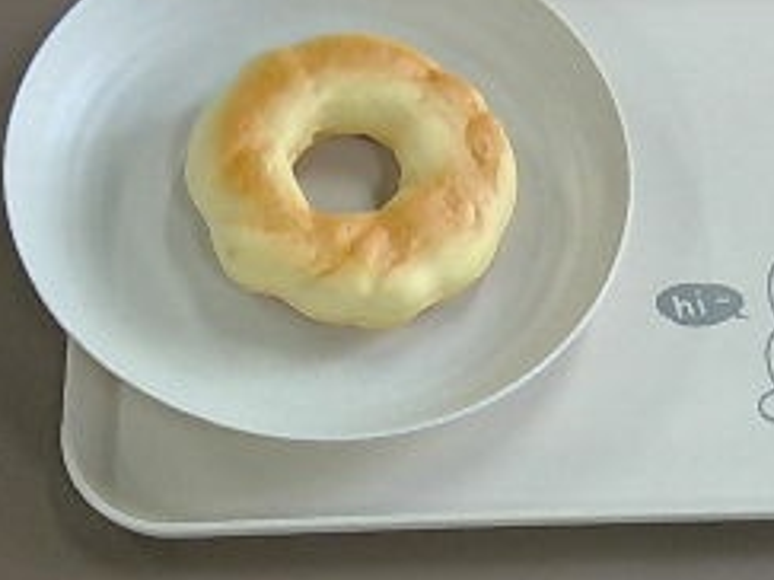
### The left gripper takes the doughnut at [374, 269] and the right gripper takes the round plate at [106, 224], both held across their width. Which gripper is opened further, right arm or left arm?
Right arm.

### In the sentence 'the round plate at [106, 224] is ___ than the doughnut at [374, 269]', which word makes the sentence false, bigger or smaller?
Smaller.

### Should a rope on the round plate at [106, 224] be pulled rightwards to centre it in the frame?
Yes.

